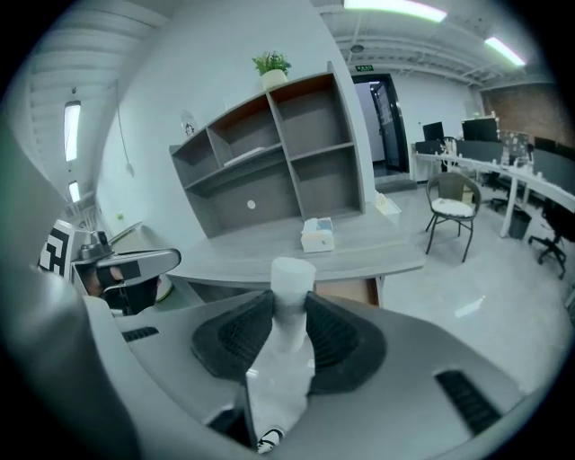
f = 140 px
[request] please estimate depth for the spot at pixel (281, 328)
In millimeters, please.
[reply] About 111 millimeters from the camera.
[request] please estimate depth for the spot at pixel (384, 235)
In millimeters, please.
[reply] About 349 millimeters from the camera.
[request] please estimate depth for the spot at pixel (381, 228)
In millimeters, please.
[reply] About 382 millimeters from the camera.
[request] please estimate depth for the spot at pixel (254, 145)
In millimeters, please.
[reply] About 579 millimeters from the camera.
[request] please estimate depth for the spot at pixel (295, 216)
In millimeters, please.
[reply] About 695 millimeters from the camera.
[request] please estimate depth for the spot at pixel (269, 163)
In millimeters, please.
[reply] About 605 millimeters from the camera.
